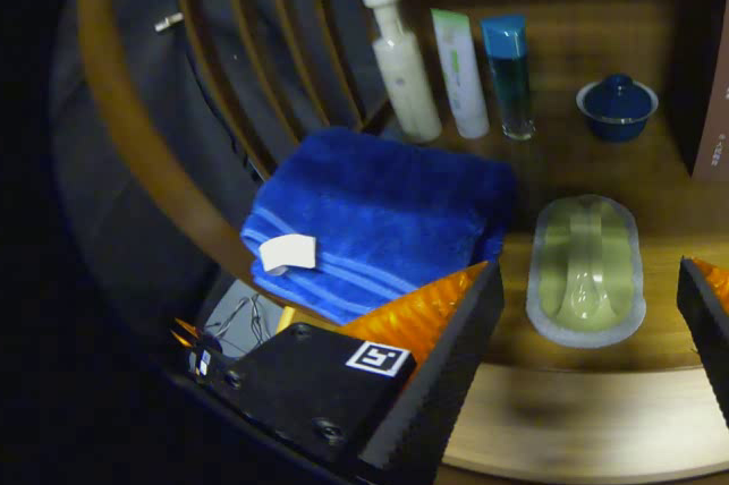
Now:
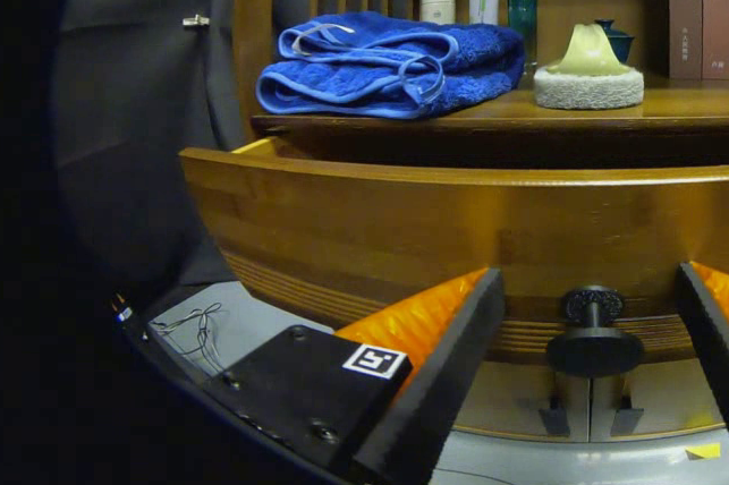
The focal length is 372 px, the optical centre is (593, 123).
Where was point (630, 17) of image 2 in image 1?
[655, 42]
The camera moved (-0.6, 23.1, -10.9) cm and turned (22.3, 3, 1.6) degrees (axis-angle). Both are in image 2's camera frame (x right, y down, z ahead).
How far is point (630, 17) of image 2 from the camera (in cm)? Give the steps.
Same point in image 1: (655, 42)
Lens distortion: too large to triangulate
Estimated depth ≈ 52.2 cm
